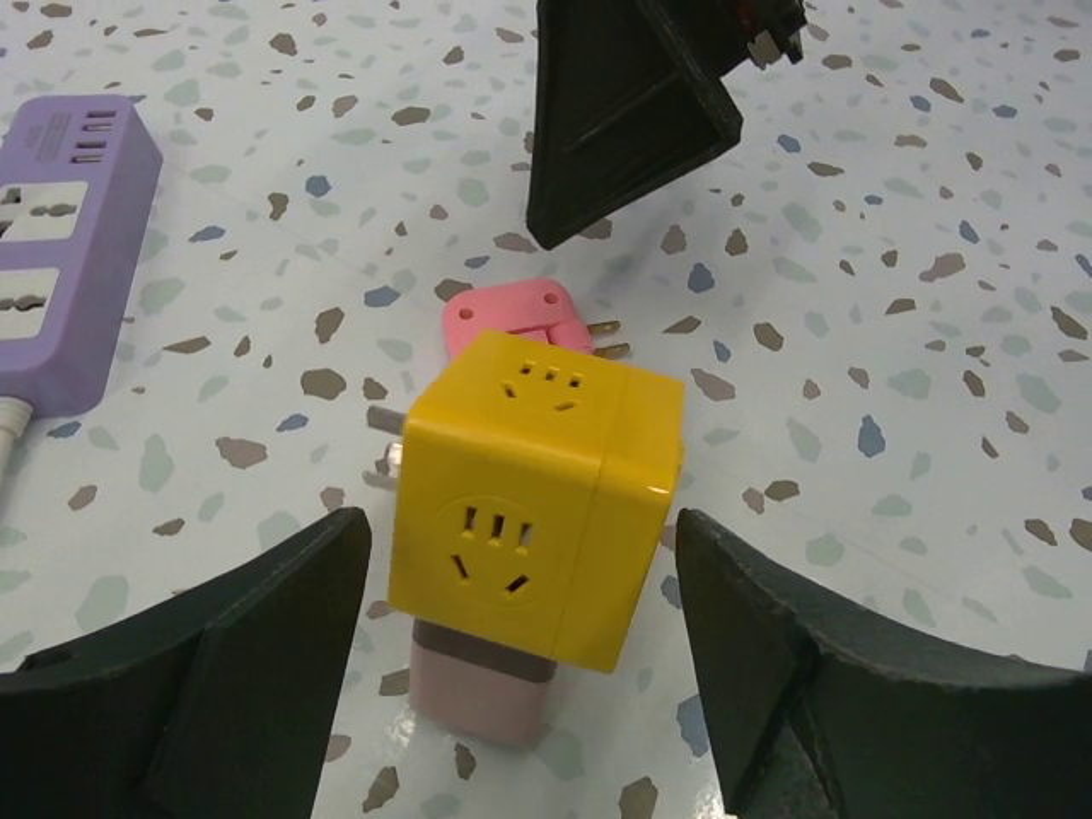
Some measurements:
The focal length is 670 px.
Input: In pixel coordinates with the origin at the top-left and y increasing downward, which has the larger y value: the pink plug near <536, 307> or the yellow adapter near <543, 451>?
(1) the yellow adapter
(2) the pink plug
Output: (1) the yellow adapter
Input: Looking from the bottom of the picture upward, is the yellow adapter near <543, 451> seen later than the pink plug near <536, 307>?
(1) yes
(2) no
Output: (2) no
